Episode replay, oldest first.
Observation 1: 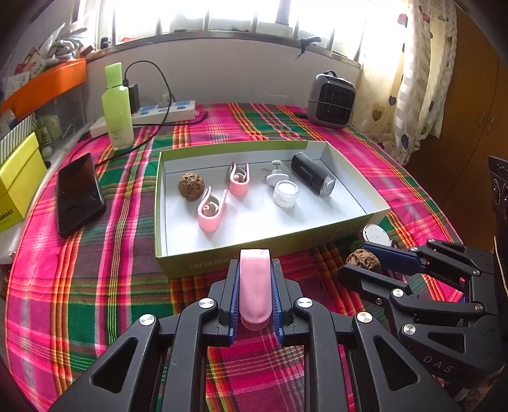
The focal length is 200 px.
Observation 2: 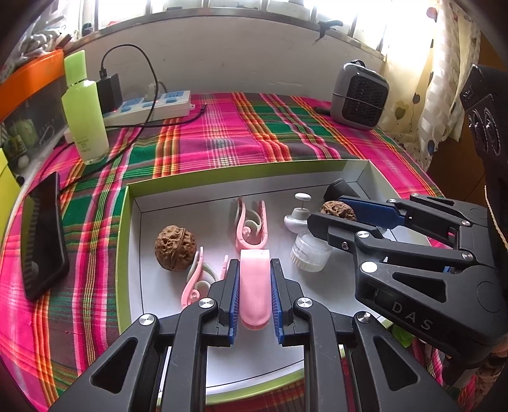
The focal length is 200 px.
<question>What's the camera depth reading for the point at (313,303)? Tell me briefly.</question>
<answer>Around 3.0 inches.</answer>
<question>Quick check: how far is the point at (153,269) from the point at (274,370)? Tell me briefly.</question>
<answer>About 4.2 inches.</answer>
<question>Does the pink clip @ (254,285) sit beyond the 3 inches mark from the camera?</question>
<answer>yes</answer>
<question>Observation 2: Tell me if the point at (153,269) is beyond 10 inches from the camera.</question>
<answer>no</answer>
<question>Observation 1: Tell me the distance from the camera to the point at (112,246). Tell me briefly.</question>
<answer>Close to 6.1 inches.</answer>
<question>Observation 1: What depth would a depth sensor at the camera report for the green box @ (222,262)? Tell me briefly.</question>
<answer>5.7 inches from the camera.</answer>
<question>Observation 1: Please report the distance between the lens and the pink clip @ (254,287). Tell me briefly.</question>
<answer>Maybe 4.0 inches.</answer>
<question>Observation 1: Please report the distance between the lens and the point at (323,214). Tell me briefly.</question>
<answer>It's 8.4 inches away.</answer>
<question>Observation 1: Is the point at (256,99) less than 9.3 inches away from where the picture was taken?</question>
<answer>no</answer>
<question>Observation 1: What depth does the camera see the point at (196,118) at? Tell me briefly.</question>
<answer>Close to 14.5 inches.</answer>
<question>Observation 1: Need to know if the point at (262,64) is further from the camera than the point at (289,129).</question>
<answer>yes</answer>
